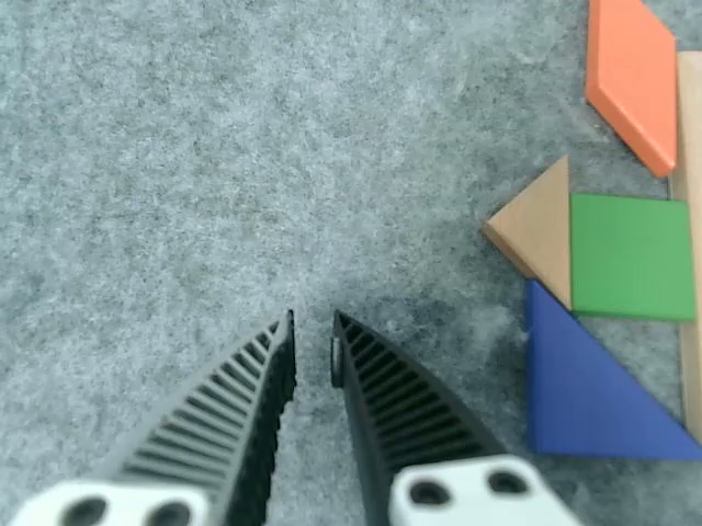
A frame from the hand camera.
Input: please estimate depth for point (511, 350)
Output: 149 mm.
Input: please estimate depth for point (459, 385)
Output: 147 mm.
Input: please estimate depth for point (303, 274)
Output: 155 mm.
Input: please estimate depth for point (35, 455)
Output: 145 mm.
